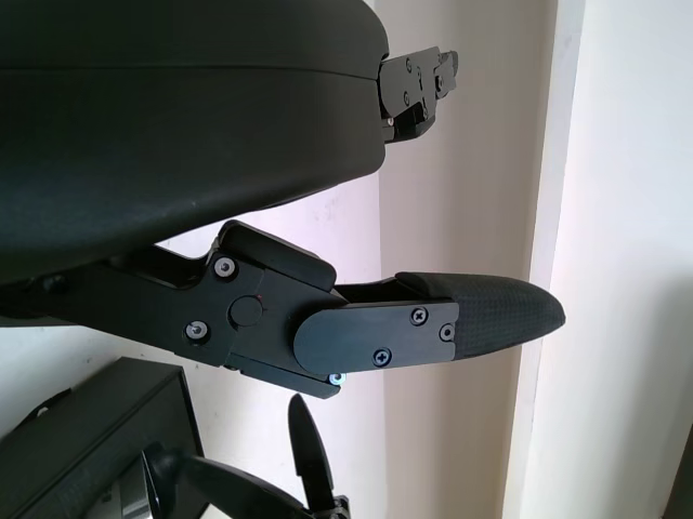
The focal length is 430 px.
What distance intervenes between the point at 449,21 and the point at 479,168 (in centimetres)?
13.2

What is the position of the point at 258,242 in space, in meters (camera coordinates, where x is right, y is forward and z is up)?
(-0.017, 0.081, 0.002)

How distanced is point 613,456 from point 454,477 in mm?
179

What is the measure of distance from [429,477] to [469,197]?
1.131 ft

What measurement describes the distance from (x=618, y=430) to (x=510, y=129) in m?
0.353

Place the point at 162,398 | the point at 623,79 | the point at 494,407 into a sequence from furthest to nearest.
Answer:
the point at 494,407 → the point at 623,79 → the point at 162,398

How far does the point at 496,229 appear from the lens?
407mm

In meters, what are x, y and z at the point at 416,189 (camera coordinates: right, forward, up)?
(0.071, 0.431, 0.066)

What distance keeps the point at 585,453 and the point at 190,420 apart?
0.482 m

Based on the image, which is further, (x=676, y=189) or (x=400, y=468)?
(x=400, y=468)

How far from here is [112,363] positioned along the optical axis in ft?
0.531

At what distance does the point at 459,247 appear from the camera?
430mm

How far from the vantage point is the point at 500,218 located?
0.402m

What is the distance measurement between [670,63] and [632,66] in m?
0.030

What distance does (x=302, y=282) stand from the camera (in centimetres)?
8.3

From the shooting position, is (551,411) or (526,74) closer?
(526,74)

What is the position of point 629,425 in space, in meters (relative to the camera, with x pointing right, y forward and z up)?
(0.310, 0.459, -0.186)

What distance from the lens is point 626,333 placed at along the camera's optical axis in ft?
1.389

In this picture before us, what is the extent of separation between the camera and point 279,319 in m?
0.083

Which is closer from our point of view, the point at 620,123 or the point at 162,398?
the point at 162,398

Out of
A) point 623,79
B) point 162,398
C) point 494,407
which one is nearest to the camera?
point 162,398

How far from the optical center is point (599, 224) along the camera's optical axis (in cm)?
38.9

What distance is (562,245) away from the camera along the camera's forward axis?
39.6 centimetres
